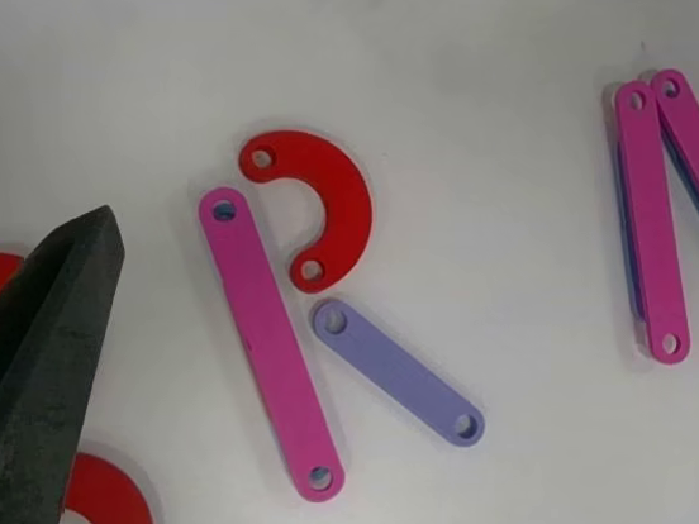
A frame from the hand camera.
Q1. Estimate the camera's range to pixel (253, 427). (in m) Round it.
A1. 0.33 meters

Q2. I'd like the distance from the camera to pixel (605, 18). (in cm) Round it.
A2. 38 centimeters

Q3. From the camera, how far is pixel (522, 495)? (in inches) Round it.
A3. 14 inches

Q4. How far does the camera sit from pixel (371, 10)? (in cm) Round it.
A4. 36 centimeters

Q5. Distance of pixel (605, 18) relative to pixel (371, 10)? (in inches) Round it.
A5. 5 inches

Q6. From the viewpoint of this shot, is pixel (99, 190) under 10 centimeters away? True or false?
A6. false

